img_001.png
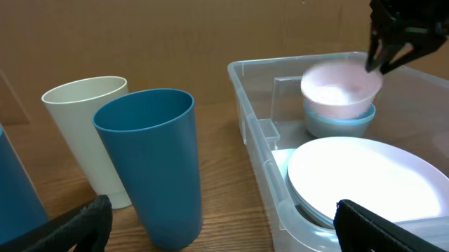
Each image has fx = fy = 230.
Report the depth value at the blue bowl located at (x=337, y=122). 370 mm.
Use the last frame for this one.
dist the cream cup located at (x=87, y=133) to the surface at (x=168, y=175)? approx 118 mm
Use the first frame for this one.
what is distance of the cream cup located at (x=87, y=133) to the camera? About 248 mm from the camera.
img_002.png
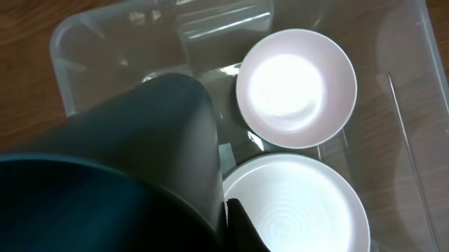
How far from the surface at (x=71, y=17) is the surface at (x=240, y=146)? Looks like 214 mm.
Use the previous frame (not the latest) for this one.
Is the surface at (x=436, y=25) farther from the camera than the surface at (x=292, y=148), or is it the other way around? The surface at (x=292, y=148), I'd say.
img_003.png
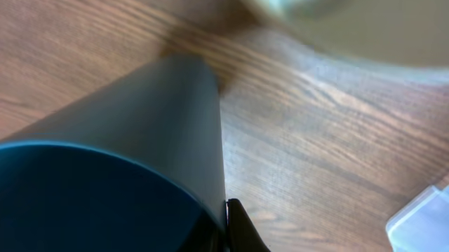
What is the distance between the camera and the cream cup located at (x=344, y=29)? Somewhere near 179 mm.
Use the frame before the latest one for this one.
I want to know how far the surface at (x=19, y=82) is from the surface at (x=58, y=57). I'd say 213 mm.
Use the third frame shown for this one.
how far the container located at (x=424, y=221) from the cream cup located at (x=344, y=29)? Straight line: 213 mm.
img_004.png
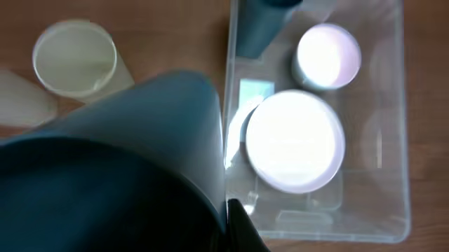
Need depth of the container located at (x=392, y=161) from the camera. The container located at (x=392, y=161) sits about 346 mm away.
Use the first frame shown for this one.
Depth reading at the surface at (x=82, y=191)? Roughly 355 mm.
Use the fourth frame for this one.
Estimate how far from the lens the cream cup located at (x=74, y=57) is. Maybe 312 mm.
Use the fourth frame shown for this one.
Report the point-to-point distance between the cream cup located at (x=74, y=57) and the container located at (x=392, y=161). roughly 490 mm
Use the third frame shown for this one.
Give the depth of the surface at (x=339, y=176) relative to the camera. It's about 233 mm away.
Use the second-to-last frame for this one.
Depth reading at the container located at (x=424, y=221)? Maybe 232 mm.
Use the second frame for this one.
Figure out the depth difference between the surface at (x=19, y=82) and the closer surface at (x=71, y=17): It's 144 mm farther away.
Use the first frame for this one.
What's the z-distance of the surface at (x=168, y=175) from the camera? 198 mm, roughly.
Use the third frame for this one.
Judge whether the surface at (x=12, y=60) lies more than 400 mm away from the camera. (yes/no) No
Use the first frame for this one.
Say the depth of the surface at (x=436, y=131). Roughly 312 mm from the viewpoint.
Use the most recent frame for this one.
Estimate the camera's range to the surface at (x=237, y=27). Estimated at 330 mm.
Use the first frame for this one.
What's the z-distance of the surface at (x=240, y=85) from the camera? Its depth is about 340 mm.
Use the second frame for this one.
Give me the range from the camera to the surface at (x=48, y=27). Its depth is about 313 mm.
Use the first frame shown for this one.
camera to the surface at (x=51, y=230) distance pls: It's roughly 64 mm from the lens.
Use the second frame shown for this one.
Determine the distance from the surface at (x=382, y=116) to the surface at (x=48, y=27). Roughly 467 mm in a straight line.
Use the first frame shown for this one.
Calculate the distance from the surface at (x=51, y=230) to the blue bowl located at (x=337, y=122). Around 385 mm, point to point.
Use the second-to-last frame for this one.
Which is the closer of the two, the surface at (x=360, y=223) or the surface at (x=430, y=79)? The surface at (x=430, y=79) is nearer the lens.
